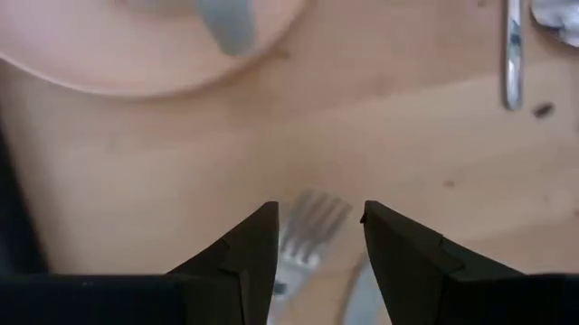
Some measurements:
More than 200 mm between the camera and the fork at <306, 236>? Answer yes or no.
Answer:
no
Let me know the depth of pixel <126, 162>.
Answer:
~153 mm
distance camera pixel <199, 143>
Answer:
~155 mm
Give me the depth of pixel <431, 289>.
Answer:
~65 mm
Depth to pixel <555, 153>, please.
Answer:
~172 mm
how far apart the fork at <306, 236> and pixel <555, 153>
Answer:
~156 mm
